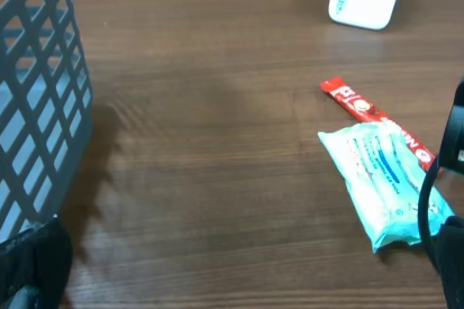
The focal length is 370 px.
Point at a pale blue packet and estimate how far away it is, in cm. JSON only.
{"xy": [373, 157], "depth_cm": 33.1}
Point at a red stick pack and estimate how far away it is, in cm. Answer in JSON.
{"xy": [363, 110], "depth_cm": 39.4}
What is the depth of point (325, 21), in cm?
54.9
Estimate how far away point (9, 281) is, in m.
0.07
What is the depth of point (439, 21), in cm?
55.1
